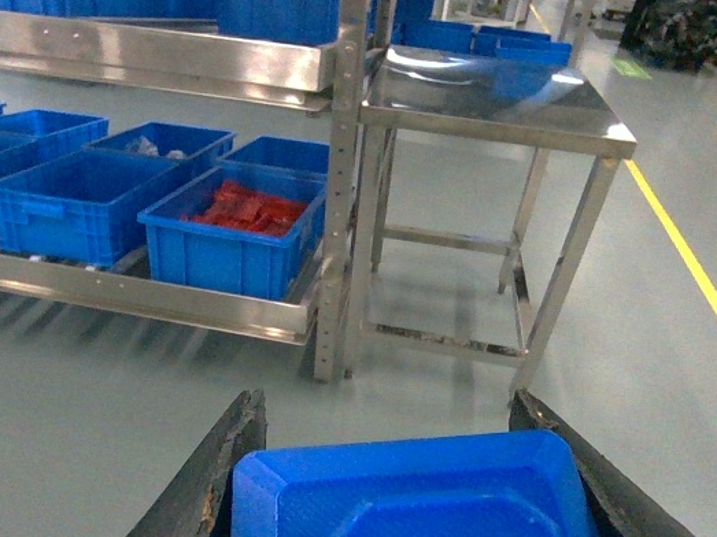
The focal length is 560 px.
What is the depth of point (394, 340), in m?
1.446
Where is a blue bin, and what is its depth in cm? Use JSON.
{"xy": [455, 519], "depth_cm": 6.5}
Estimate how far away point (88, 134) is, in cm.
193.3
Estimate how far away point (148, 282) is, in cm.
125.5
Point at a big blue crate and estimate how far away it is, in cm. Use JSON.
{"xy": [196, 255], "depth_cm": 123.6}
